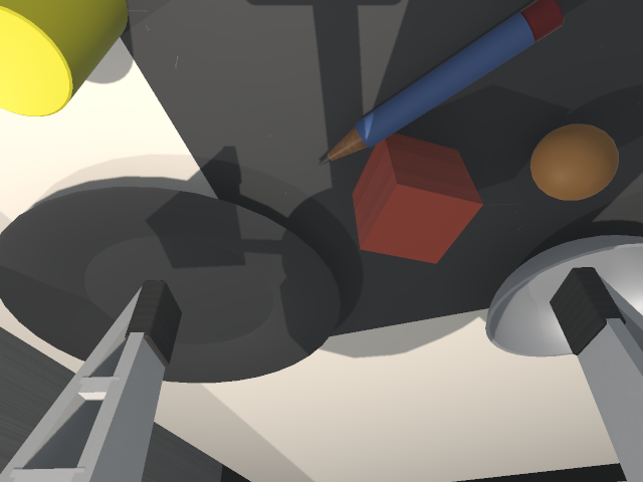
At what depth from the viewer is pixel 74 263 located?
0.279 metres

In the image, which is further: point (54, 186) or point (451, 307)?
point (451, 307)

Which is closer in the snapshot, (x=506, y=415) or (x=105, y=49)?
(x=105, y=49)

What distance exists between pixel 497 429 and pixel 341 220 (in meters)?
0.479

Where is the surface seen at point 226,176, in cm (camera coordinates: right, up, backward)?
(-5.5, 3.8, -23.9)

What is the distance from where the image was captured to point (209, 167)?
0.767ft

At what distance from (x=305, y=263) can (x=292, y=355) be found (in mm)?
127

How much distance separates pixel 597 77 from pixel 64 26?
0.231 meters

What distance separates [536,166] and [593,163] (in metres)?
0.026

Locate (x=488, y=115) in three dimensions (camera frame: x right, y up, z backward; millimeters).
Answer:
(89, 66, -217)

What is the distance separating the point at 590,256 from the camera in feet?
0.983

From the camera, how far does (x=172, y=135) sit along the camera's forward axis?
8.59 inches

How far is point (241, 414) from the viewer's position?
50.0 centimetres

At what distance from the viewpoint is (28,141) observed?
21.7 cm

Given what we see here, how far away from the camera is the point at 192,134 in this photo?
0.218 meters

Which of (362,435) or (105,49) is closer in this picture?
(105,49)

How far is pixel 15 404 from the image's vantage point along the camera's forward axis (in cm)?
49.6
